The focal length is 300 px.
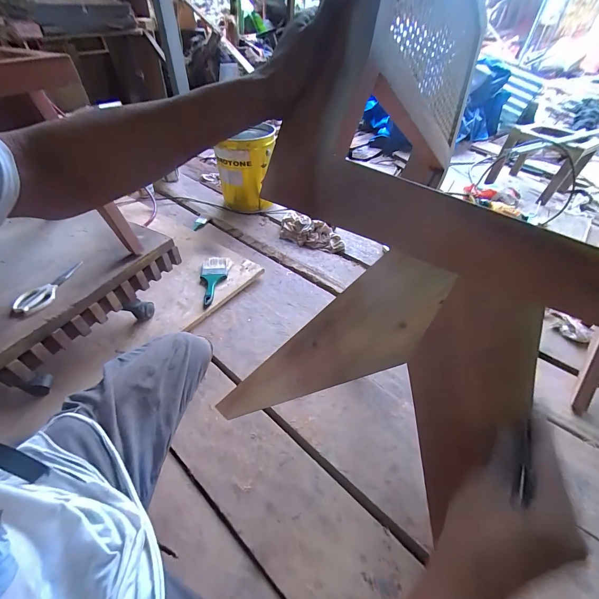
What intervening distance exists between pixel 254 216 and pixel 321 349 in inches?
49.84

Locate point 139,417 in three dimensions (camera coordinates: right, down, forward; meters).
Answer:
(-0.279, 0.206, 0.518)

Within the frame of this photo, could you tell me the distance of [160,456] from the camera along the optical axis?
19.99 inches

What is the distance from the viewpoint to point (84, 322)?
76.9 centimetres

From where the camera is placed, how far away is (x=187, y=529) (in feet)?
2.005

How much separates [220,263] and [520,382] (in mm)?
1011

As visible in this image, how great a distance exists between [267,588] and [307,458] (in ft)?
0.761

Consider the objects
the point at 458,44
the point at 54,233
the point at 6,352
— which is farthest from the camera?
the point at 54,233

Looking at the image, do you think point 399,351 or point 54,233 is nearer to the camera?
point 399,351

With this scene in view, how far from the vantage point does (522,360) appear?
269 mm

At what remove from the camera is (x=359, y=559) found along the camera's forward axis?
1.868 feet

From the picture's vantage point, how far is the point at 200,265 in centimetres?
114.7

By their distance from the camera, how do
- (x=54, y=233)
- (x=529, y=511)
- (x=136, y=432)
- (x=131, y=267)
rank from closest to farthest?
(x=529, y=511) → (x=136, y=432) → (x=131, y=267) → (x=54, y=233)

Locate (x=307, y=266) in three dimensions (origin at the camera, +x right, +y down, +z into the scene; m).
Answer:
(0.032, -0.138, 1.238)

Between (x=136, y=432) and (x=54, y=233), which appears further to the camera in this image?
(x=54, y=233)

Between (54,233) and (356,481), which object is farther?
(54,233)

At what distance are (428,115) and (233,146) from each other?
3.374 feet

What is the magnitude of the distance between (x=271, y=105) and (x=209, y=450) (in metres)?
0.723

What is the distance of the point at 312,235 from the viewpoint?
1.333 m

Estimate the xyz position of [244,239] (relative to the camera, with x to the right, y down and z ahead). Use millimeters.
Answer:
(-255, -280, 1384)

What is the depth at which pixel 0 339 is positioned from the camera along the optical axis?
25.87 inches

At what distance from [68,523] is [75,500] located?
0.029 meters

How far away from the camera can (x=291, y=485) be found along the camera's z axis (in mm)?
655
